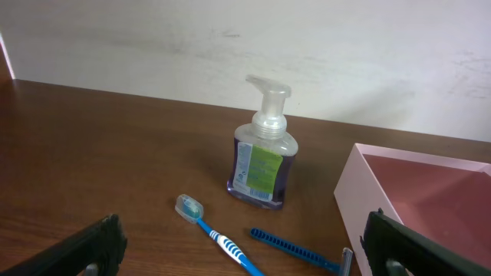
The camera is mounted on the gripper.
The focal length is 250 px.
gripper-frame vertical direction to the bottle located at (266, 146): down
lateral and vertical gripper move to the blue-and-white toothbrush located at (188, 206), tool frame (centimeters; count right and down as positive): [-7, 13]
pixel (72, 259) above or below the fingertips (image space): below
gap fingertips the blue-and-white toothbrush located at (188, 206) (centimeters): 22
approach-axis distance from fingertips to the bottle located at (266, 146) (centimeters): 19
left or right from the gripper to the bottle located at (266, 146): right
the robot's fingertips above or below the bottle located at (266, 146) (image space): below
